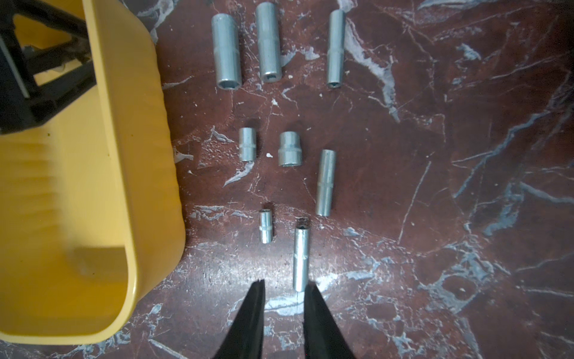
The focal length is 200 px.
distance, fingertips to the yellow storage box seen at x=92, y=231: 22.3 centimeters
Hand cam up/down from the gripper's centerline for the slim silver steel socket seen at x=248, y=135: up
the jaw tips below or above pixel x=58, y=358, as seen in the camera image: above
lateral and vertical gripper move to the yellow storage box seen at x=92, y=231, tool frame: 19.5 centimeters to the left, then 5.0 centimeters down
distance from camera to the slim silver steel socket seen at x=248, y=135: 15.8 centimeters
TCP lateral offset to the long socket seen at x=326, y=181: 3.1 centimeters to the right
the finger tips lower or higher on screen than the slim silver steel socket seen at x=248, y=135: lower
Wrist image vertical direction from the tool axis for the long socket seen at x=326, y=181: up
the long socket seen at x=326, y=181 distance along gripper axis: 7.2 centimeters
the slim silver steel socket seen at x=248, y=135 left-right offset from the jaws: 2.8 centimeters to the left
